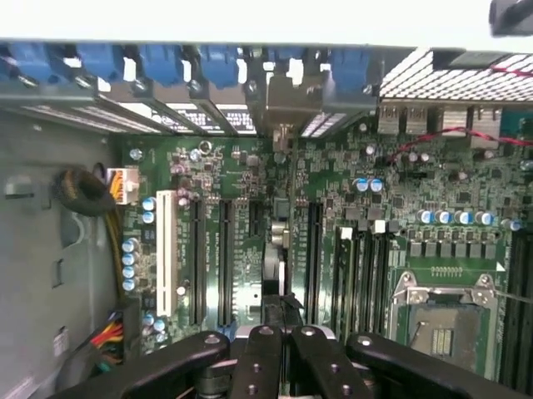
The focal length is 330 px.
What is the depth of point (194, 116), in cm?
15.5
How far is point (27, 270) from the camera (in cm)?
15.3
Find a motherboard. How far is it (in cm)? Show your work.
Pixel: (395, 249)
Edges: (124, 224), (511, 253)
Apparent size = sqrt((511 - 124)**2 + (253 - 224)**2) = 388 px
Physical size ~ 27.4 cm
Depth = focal length * physical size / apparent size = 330 * 27.4 / 388 = 23.3 cm
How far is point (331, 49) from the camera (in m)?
0.103
